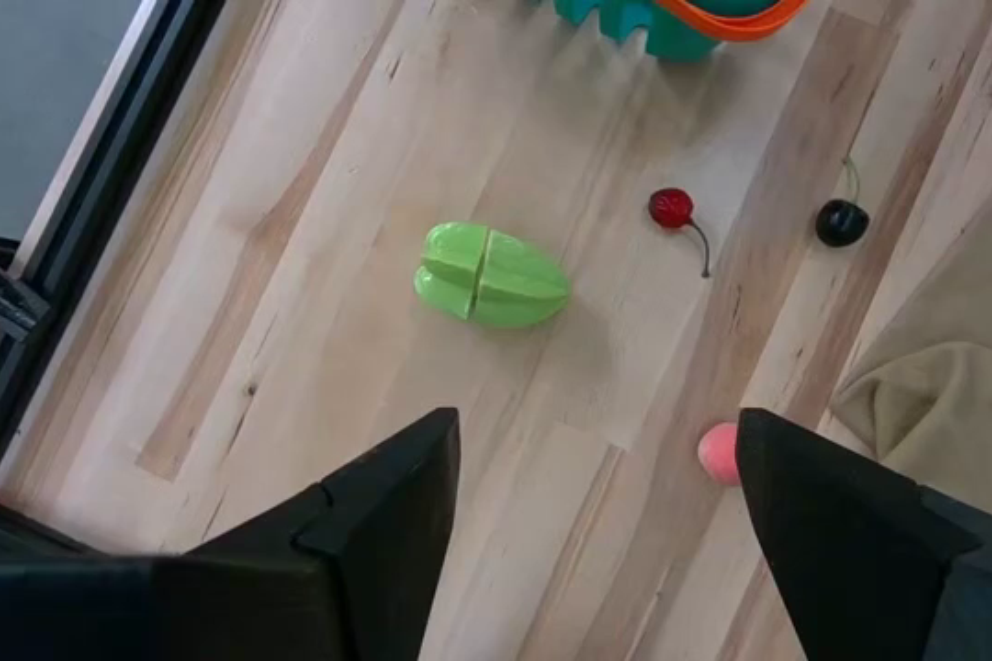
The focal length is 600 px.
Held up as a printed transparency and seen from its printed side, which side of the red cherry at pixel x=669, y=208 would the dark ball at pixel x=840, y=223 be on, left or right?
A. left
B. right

B

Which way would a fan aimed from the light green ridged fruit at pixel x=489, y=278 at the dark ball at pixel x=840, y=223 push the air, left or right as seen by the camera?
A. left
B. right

B

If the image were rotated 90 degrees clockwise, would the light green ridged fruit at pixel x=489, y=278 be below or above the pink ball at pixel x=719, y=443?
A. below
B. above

B

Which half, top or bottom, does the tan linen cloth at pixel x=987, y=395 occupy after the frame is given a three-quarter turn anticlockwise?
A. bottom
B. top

A

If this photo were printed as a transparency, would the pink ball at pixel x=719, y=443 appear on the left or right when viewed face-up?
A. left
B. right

B

